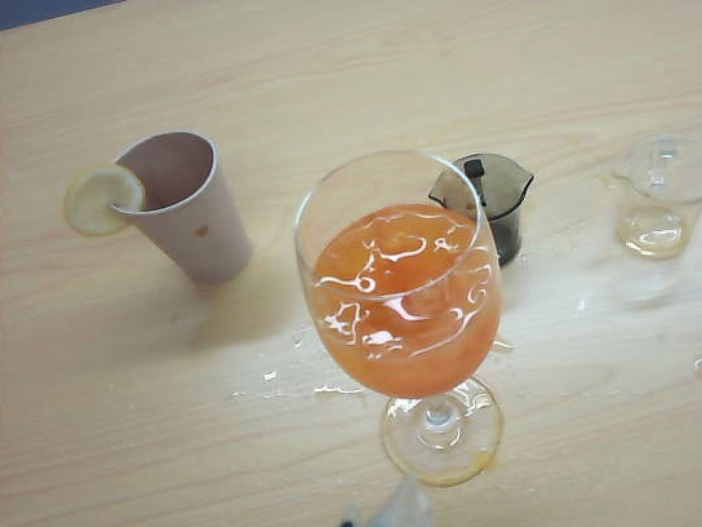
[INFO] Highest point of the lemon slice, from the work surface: 11.5 centimeters
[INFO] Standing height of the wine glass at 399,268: 19.2 centimeters
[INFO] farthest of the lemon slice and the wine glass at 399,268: The lemon slice
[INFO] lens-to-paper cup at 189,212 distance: 37.4 centimeters
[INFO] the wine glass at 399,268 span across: 7.0 centimeters
